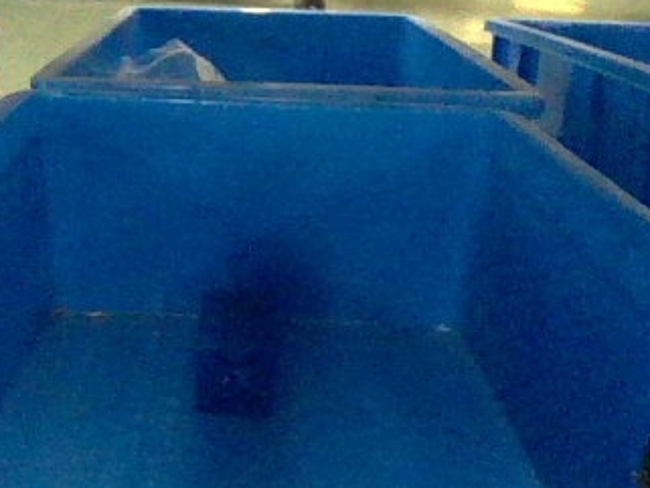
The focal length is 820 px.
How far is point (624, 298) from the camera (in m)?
0.336
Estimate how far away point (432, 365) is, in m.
0.515
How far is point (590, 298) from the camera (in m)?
0.365
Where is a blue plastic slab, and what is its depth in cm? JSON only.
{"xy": [365, 57], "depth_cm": 95.7}
